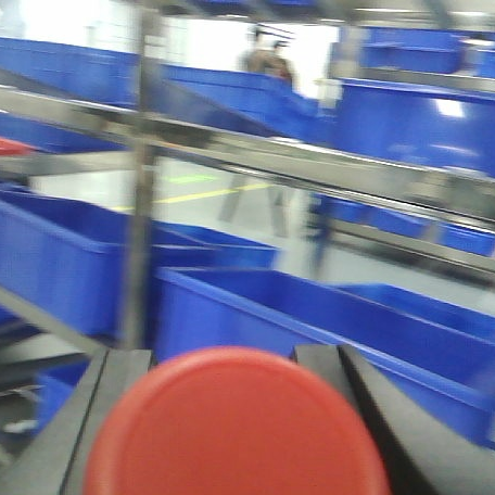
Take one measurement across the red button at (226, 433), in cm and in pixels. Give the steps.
Real size ≈ 3.7 cm
Edge pixels: (98, 433), (368, 433)
Size in the image = 368 - 98 = 270 px
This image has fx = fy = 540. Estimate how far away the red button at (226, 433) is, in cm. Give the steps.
Distance from the camera = focal length × real size / size in the image = 540 × 3.7 / 270 = 7.4 cm
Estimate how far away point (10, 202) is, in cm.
128.3
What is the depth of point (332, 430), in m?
0.073
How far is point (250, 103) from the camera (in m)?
1.221
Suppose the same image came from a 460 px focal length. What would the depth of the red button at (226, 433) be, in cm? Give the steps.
Distance from the camera = focal length × real size / size in the image = 460 × 3.7 / 270 = 6.3 cm
